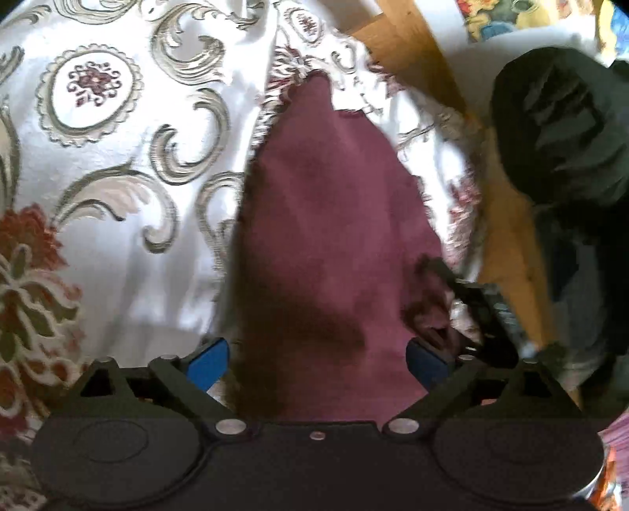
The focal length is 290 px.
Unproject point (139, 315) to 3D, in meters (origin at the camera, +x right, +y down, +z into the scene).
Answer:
(-0.086, 0.022, 0.123)

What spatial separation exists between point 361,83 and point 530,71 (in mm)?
229

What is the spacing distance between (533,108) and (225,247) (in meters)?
0.38

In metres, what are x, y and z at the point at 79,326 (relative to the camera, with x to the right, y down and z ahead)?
(-0.102, 0.024, 0.094)

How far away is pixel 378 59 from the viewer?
0.39m

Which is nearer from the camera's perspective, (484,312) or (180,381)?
(180,381)

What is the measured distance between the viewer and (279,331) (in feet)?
0.54

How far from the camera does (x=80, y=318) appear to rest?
0.10 m

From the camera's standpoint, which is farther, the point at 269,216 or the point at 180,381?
the point at 269,216

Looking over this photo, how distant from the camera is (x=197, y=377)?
108 millimetres

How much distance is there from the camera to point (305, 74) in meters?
0.23

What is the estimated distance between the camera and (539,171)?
30.9 centimetres

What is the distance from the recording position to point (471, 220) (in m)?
0.46

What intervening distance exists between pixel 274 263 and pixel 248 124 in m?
0.10

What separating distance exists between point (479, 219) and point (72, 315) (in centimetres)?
58.6

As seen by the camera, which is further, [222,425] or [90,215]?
[90,215]

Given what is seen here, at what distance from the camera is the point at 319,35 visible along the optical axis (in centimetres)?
28.0
